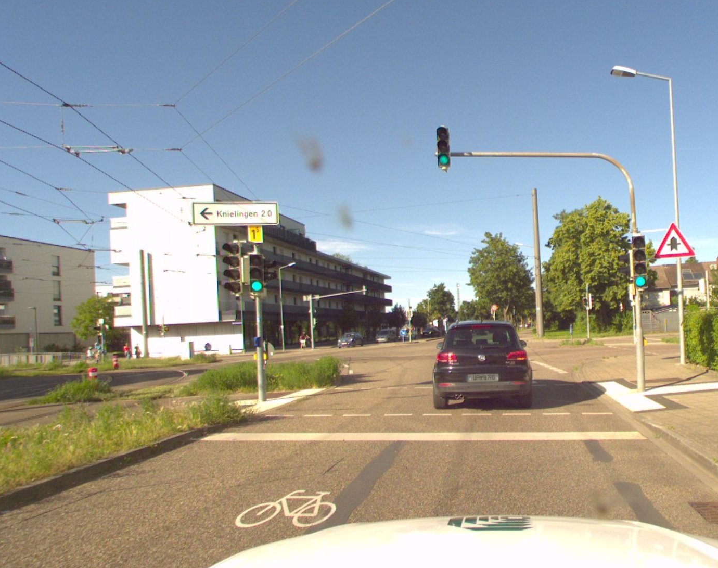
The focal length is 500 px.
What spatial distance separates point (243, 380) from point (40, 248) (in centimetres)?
6245

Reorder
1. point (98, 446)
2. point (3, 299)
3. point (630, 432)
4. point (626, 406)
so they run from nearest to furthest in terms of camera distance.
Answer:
point (630, 432) → point (98, 446) → point (626, 406) → point (3, 299)

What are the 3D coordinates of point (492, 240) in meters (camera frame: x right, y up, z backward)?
(16.00, 5.11, -58.08)

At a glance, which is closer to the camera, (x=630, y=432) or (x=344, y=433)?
(x=630, y=432)

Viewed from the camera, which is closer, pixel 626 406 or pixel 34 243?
pixel 626 406

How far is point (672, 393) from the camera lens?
28.4 feet

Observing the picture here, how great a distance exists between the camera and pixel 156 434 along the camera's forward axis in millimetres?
7452

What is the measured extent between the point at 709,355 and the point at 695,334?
42.0 inches

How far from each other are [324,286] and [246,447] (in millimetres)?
72630

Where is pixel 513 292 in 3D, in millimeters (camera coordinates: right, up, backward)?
(18154, -862, -56725)

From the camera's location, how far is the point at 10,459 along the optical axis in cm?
613

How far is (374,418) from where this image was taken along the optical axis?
8.50 metres

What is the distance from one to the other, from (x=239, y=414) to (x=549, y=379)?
819 centimetres

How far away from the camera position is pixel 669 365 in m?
12.7

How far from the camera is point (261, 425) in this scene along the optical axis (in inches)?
335

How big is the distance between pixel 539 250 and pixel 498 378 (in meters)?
35.4

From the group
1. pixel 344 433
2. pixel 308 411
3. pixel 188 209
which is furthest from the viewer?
pixel 188 209

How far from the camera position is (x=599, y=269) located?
36125 mm

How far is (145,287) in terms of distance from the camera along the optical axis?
56043 mm

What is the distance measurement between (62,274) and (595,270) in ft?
203

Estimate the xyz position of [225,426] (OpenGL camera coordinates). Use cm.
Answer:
(-197, -222, -850)

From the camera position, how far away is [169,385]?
19.4 m

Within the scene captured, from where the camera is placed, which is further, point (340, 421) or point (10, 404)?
point (10, 404)
